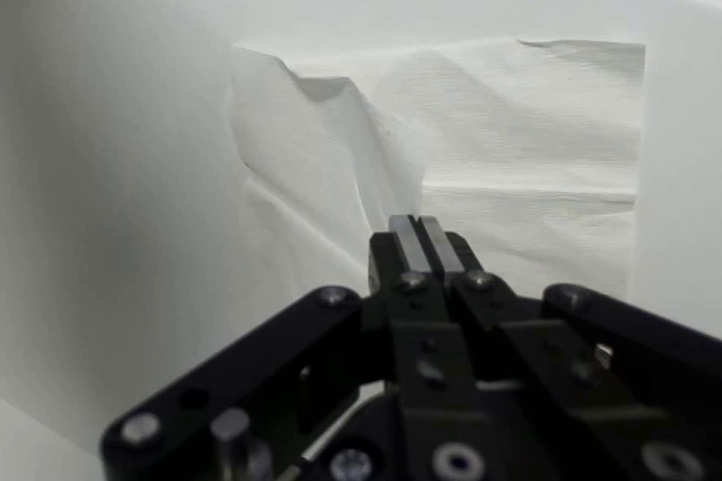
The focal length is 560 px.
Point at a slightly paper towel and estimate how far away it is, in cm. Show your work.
Position in the image: (471, 132)
Edges: (247, 165), (636, 168)
Apparent size = sqrt((636 - 247)^2 + (168 - 165)^2) = 389 px
Physical size: about 20.4 cm
Depth = focal length * physical size / apparent size = 560 * 20.4 / 389 = 29.4 cm
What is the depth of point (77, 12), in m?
0.352
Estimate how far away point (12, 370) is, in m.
0.579
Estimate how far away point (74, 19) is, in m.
0.354
